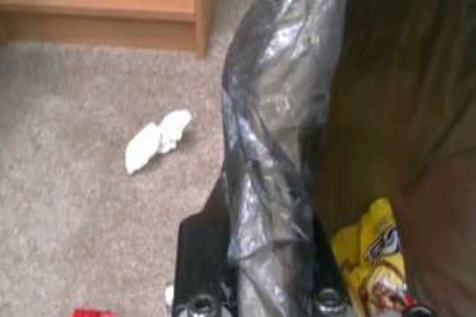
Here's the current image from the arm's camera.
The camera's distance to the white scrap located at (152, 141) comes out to 66.3cm.
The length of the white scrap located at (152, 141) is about 11.2cm.
